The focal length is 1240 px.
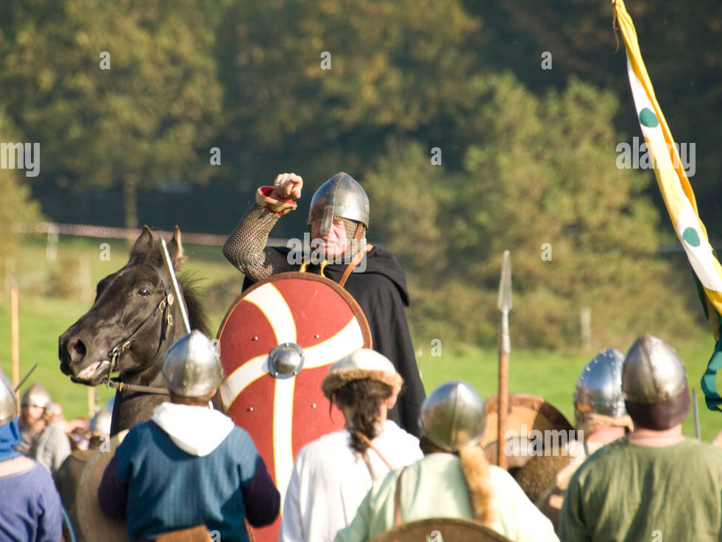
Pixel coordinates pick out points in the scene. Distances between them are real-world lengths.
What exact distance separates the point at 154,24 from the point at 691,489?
99.2 feet

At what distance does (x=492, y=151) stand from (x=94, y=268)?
8.72 metres

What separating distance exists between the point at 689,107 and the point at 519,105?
3620 millimetres

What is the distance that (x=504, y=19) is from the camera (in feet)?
99.5

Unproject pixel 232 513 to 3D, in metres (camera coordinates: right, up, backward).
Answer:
(-0.36, -0.68, -3.46)

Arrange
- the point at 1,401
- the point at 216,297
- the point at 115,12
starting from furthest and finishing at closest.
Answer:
the point at 115,12, the point at 216,297, the point at 1,401

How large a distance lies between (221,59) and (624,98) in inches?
420

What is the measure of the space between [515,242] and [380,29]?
788 cm

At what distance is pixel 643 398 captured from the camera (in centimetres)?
316

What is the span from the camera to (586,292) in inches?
969

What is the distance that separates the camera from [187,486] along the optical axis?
341 cm

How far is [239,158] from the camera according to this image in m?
32.2

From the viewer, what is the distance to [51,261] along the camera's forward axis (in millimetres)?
27047

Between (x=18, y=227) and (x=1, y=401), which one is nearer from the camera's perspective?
(x=1, y=401)

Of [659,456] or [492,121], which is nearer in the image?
[659,456]

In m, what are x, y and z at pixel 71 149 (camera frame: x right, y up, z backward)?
(-7.14, 3.00, -30.45)

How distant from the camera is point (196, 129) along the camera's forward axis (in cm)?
3179

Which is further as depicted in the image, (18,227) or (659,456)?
(18,227)

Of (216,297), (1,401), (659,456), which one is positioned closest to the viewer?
(659,456)

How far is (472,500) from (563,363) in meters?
19.9

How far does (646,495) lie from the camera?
10.2ft

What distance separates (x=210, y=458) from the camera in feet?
11.2

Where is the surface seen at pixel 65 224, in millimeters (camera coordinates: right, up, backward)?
(-7286, 1136, -30484)
